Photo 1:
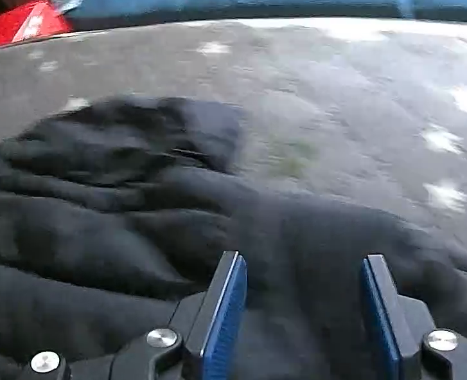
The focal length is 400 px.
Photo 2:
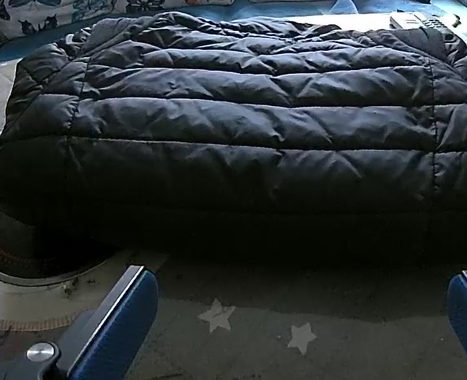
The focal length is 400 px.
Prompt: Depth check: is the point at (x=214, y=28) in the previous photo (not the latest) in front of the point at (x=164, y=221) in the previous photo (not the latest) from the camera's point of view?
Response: no

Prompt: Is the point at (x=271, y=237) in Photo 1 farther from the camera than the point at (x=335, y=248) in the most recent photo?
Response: no

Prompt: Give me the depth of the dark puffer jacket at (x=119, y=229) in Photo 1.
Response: 162 mm

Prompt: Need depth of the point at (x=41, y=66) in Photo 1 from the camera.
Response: 359 mm

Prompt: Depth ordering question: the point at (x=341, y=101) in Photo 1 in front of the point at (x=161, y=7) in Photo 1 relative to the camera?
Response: yes

